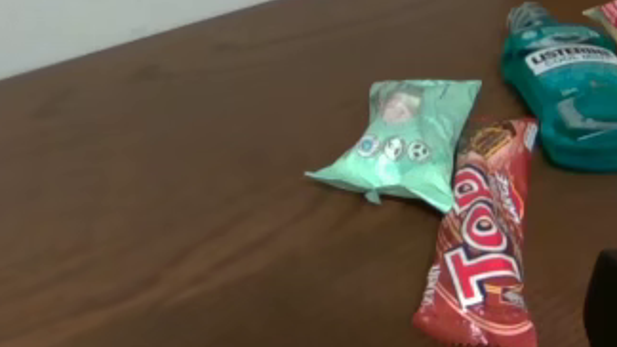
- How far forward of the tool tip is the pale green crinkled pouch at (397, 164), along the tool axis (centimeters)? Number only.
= 23
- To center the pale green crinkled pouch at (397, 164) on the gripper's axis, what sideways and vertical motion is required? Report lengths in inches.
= 3 to the right / 4 down
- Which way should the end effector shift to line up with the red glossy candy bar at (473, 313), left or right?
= right
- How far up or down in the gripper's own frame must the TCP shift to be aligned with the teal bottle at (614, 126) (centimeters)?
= 9 down
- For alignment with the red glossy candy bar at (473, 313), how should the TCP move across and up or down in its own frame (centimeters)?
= 9 to the right / 13 down
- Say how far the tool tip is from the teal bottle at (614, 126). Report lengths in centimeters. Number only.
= 32
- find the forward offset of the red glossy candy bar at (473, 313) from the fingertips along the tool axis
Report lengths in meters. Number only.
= 0.14
